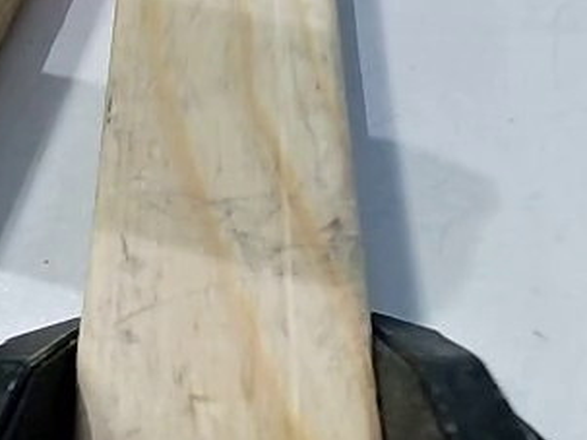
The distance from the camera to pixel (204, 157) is 3.8 inches.
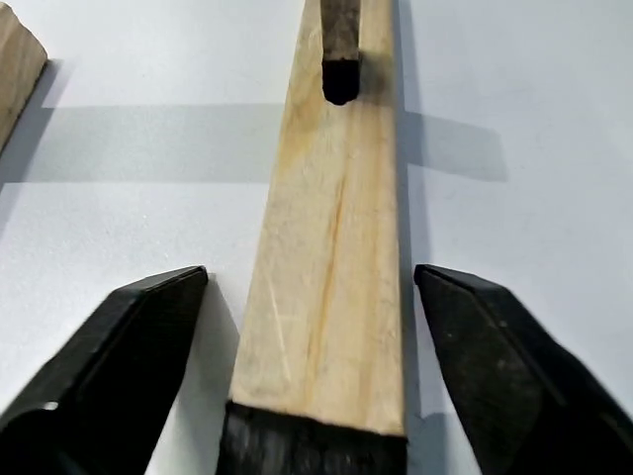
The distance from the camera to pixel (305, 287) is 3.1 inches.
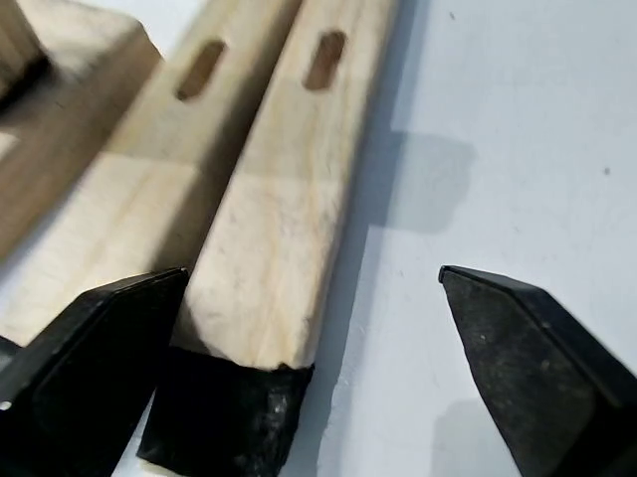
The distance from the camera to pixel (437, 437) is 3.7 inches.
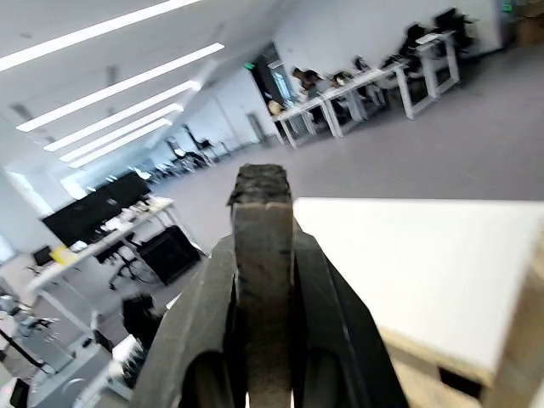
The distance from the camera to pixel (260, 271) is 2.4 inches.
